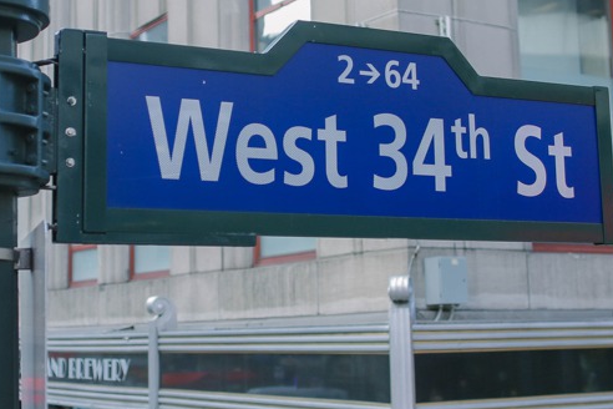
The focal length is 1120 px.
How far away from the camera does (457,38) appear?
10.8m

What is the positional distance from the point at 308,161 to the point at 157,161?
517mm

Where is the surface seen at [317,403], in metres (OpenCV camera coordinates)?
(0.10, 1.88, 10.74)

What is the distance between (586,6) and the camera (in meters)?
12.4

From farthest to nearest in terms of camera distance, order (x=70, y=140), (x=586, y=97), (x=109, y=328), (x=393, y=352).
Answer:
(x=109, y=328)
(x=393, y=352)
(x=586, y=97)
(x=70, y=140)

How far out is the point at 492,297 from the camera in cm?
1057

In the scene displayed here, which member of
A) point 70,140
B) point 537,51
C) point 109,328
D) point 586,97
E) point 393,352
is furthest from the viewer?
point 109,328

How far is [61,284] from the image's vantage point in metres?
17.3

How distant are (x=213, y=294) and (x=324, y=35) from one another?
10247 millimetres

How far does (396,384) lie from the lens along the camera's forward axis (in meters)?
9.65

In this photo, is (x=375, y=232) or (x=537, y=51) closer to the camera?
(x=375, y=232)

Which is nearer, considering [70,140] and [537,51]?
[70,140]

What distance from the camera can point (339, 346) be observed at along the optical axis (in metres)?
10.5

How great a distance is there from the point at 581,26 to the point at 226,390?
5.55 m

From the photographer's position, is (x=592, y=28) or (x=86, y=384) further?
(x=86, y=384)

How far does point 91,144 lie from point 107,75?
19 cm

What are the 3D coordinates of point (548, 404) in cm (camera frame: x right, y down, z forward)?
(222, 183, 1047)

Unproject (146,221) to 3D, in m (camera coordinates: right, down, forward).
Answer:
(-0.40, 0.04, 2.77)

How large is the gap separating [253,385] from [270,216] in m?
8.93

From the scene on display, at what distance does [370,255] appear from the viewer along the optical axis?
34.9 feet

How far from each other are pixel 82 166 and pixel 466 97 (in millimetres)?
1393

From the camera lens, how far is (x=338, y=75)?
326 centimetres

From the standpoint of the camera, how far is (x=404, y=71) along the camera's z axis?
344cm
